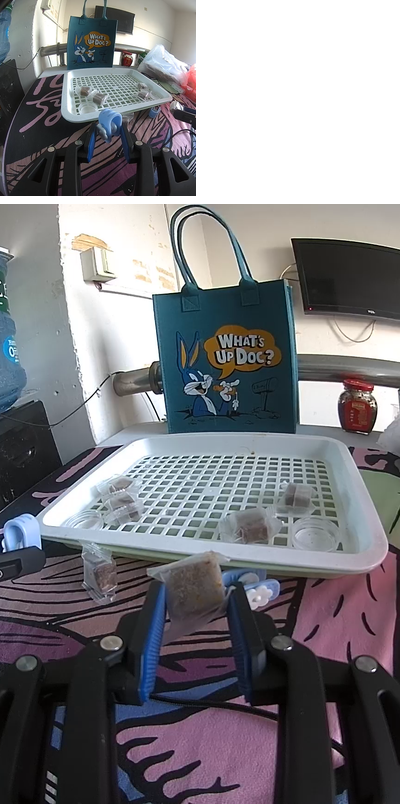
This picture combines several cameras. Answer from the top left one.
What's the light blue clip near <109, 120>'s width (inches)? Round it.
approx. 1 inch
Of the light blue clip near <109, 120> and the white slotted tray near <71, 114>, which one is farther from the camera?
the white slotted tray
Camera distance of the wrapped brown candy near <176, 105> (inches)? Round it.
approx. 6 inches
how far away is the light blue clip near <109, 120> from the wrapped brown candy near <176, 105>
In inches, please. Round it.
approx. 5 inches
